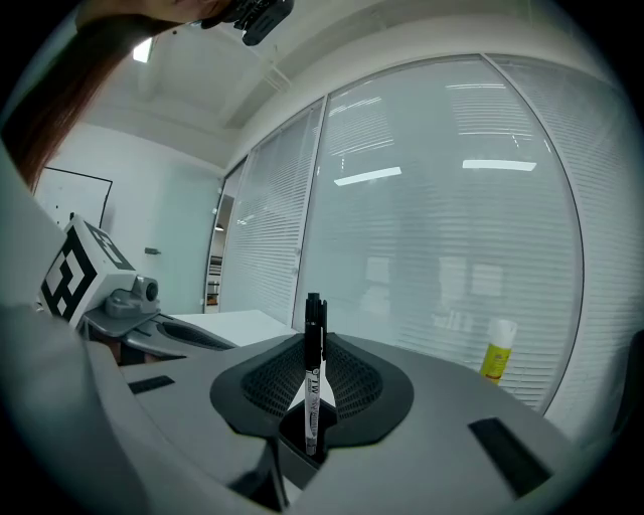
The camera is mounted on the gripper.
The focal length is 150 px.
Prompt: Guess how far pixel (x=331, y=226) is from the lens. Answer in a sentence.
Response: The camera is 627 mm from pixel (x=331, y=226).

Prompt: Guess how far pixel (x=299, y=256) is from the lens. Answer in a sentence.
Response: The camera is 703 mm from pixel (x=299, y=256).

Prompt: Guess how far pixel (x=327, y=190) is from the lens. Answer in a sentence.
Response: The camera is 664 mm from pixel (x=327, y=190).

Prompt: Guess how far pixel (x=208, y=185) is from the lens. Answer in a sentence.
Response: The camera is 1794 mm from pixel (x=208, y=185).

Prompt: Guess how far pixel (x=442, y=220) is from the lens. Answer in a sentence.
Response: The camera is 380 mm from pixel (x=442, y=220).

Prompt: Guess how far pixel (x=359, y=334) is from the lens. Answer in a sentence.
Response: The camera is 494 mm from pixel (x=359, y=334).

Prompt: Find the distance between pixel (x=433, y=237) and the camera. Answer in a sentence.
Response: The depth is 394 mm.

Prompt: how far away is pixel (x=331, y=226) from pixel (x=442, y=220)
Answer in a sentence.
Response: That's roughly 404 mm.

